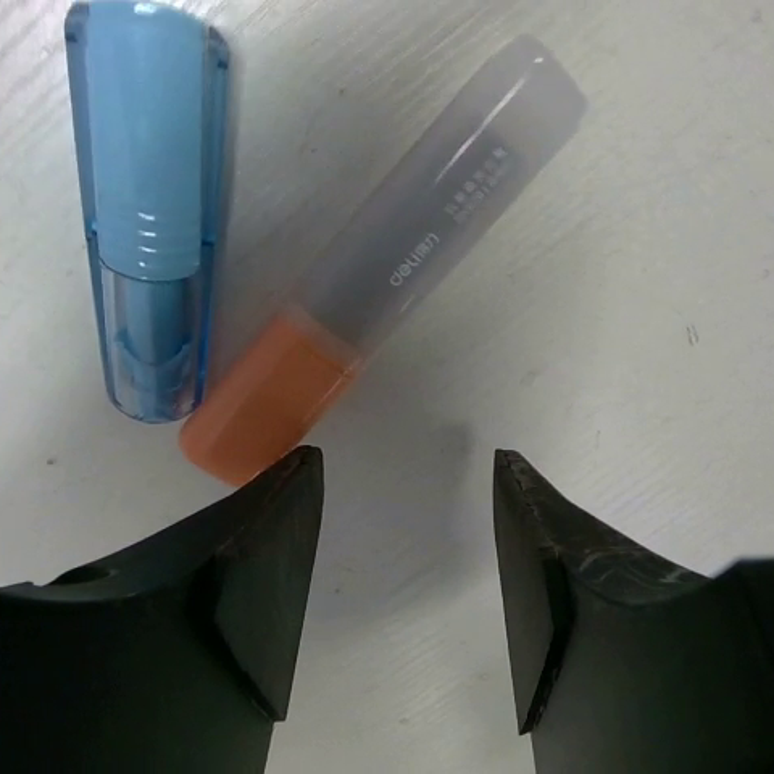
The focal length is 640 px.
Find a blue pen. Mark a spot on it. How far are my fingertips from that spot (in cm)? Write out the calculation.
Where the fingertips would meet: pixel (405, 464), depth: about 14.9 cm
Blue pen: pixel (147, 68), depth: about 11.0 cm
Forward = object depth - fingertip depth = 11.0 - 14.9 = -3.9 cm
Right of the fingertips: about -4.4 cm
Down from the fingertips: about -7.4 cm
Distance = sqrt(forward^2 + right^2 + down^2) = sqrt((-3.9)^2 + (-4.4)^2 + (-7.4)^2) = 9.5 cm
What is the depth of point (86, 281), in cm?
13.6
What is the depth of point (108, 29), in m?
0.11
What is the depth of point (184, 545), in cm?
8.7
